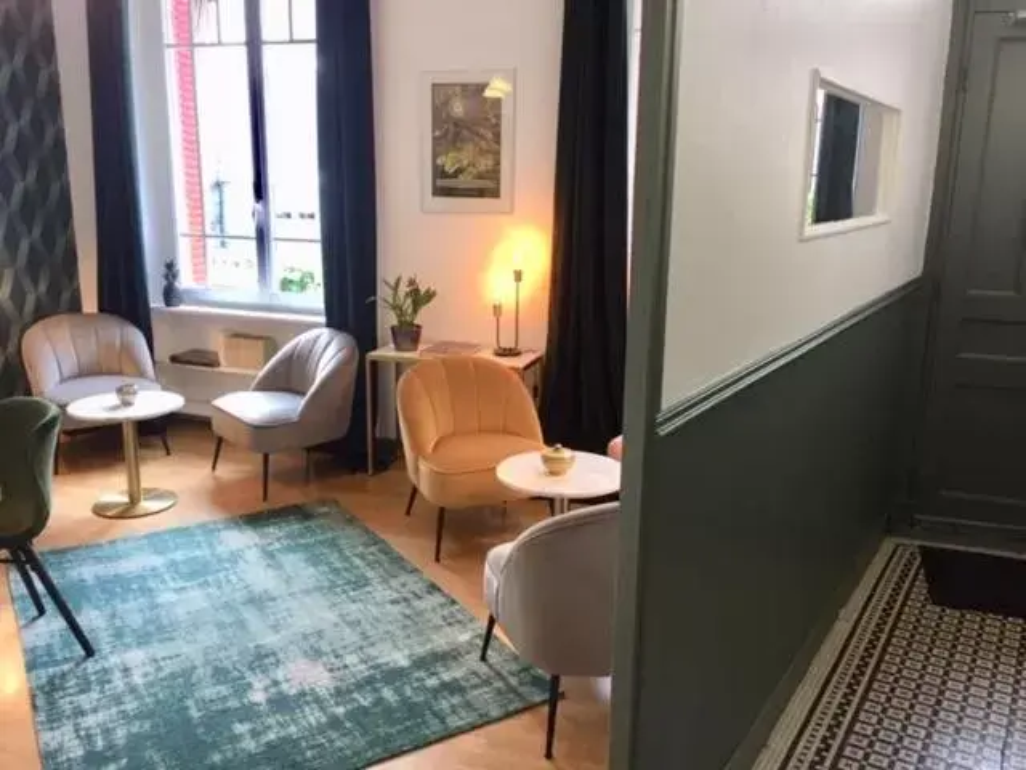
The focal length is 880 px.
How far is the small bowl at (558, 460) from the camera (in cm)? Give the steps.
Edge pixels: (541, 458), (575, 458)
True span ~ 12.9 cm
Span in pixels = 575 - 541 = 34 px
Depth = focal length * true span / span in pixels = 880 * 12.9 / 34 = 333.9 cm
